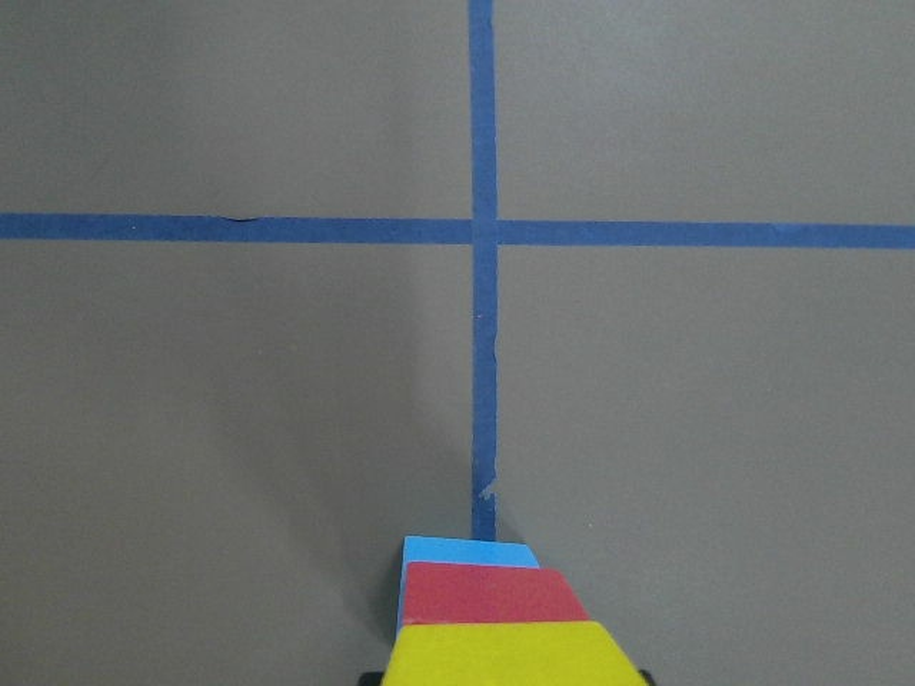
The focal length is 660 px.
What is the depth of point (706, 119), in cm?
27.2
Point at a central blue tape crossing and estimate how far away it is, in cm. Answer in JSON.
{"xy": [483, 222], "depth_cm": 26.6}
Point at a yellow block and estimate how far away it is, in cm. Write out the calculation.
Location: (538, 653)
Opposite edges: (392, 653), (624, 653)
Size in pixels = 624 - 392 = 232 px
Real size ≈ 5.1 cm
Depth = focal length · real size / size in pixels = 660 · 5.1 / 232 = 14.5 cm
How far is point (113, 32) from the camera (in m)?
0.255
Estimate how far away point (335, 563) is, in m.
0.263
